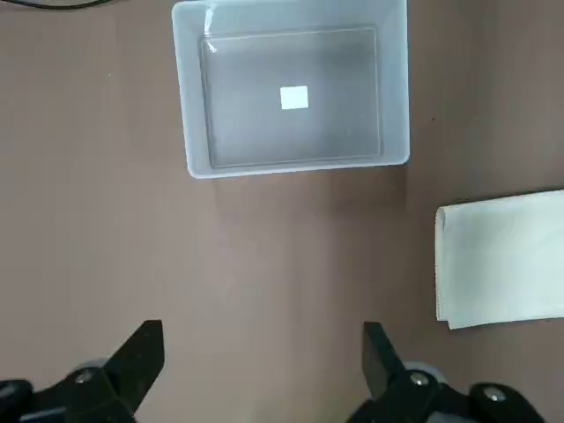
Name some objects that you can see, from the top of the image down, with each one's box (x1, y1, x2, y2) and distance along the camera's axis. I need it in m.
1. clear plastic container: [172, 0, 410, 178], 0.576 m
2. folded white cloth: [435, 190, 564, 329], 0.601 m

